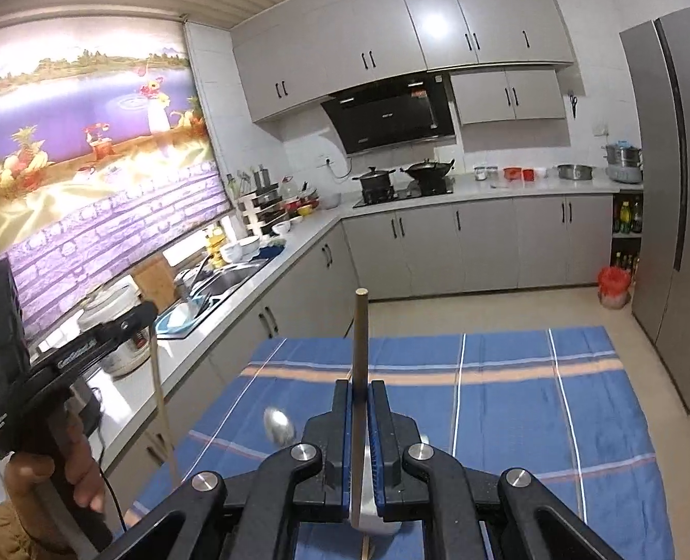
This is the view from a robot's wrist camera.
Work out how far the surface at [145, 311] is from the camera's viewpoint. (in meters) Digits only.
0.23
Camera distance of the surface at [519, 222]? (in meters) Digits only.
1.85
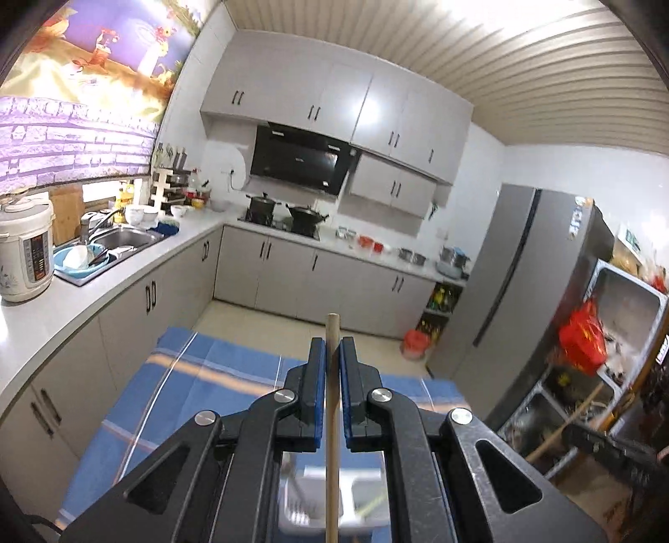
Work out how far the surface at [259, 211] is from the camera's viewpoint. (in meters) Digits only.
2.16
Camera distance of the surface at [220, 120]? (in meters) Digits only.
2.05
